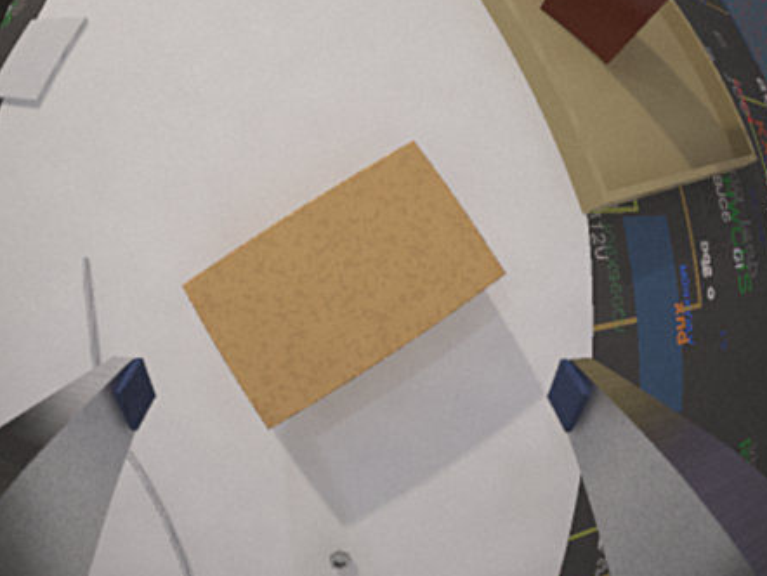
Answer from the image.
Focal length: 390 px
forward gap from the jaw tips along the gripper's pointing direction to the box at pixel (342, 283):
2.3 inches.
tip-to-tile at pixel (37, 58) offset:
Left: 9.2 inches, up: 4.8 inches, forward: 6.7 inches.
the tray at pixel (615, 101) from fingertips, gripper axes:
Right: 6.6 inches, up: 3.1 inches, forward: 5.9 inches.
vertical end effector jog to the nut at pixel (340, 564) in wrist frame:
Down: 5.4 inches.
